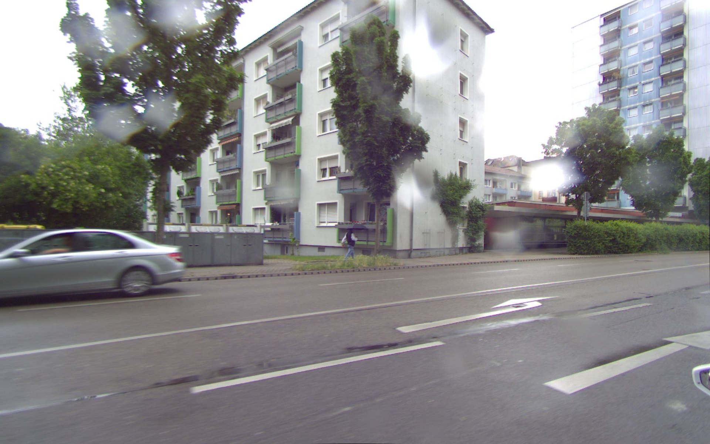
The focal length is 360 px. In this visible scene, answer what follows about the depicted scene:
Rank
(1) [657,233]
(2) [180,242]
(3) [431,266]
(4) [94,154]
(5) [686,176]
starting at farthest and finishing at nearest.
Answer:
(5) [686,176] > (1) [657,233] > (4) [94,154] > (3) [431,266] > (2) [180,242]

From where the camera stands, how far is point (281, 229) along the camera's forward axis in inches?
980

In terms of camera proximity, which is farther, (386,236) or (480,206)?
(480,206)

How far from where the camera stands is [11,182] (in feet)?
53.4

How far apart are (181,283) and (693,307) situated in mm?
10637

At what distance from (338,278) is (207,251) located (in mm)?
3564

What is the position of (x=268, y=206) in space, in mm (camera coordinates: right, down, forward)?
(-6581, -1289, 26772)

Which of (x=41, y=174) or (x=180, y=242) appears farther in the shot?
(x=41, y=174)

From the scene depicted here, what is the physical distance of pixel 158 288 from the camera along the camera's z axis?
8.37 m

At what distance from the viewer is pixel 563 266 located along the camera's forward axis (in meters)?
14.7

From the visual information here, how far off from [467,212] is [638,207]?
22508 mm

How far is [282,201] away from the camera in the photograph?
27187mm

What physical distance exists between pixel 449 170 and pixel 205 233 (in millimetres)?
14980

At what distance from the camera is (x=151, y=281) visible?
7932 millimetres

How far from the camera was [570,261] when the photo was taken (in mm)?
16618

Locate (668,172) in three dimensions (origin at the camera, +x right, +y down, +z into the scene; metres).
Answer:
(27.77, -4.47, 32.52)

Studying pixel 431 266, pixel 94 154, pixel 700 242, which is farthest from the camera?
pixel 700 242

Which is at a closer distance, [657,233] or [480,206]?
[480,206]

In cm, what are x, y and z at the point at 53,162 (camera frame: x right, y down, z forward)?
(-1457, -284, 1743)

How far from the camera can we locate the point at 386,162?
1492 cm

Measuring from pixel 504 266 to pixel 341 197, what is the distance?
33.4ft

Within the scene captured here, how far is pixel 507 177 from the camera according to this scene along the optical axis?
239 ft

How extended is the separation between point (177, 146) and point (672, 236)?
130 ft
